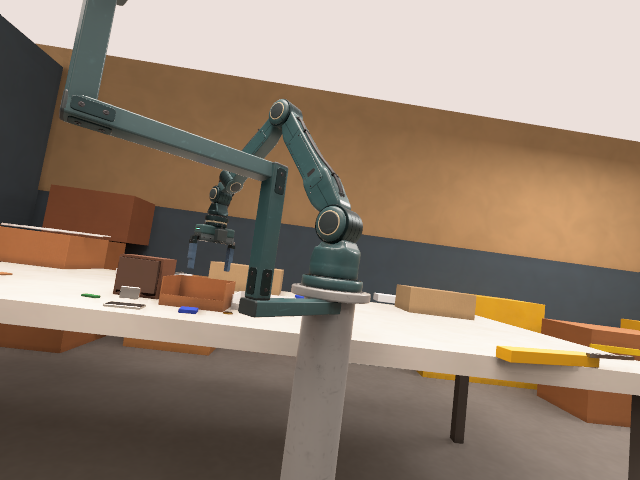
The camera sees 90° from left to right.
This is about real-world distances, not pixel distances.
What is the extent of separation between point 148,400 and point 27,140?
345.9 cm

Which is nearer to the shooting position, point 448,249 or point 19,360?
point 19,360

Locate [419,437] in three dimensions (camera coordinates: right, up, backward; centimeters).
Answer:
(61.7, -122.5, -200.3)

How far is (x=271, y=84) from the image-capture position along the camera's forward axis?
4.156 m

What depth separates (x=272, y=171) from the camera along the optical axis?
53.5cm

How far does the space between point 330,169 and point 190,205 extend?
3601 mm

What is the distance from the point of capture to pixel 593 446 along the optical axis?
2194 mm

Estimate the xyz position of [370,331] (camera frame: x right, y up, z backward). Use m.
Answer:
(0.161, -0.292, -1.031)

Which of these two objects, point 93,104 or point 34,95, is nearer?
point 93,104

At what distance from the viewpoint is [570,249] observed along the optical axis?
4.266 meters

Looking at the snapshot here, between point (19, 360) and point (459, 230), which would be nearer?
point (19, 360)

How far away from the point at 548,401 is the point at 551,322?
72.4cm

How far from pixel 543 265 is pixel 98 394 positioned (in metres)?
4.893

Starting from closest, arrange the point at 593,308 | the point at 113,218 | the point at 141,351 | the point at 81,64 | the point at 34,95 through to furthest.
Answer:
the point at 81,64 < the point at 141,351 < the point at 113,218 < the point at 34,95 < the point at 593,308

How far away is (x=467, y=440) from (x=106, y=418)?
2138 millimetres

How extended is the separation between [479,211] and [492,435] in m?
2.815

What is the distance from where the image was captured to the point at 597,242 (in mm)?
4300

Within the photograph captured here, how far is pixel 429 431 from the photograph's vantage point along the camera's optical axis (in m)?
2.101

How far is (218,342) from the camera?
843 mm

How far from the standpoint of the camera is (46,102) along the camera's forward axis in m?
3.811

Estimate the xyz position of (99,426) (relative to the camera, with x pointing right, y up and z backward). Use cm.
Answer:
(-114.4, -96.8, -167.5)

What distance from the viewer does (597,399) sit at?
2.628 metres

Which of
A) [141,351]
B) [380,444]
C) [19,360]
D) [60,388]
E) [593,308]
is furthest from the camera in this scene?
[593,308]
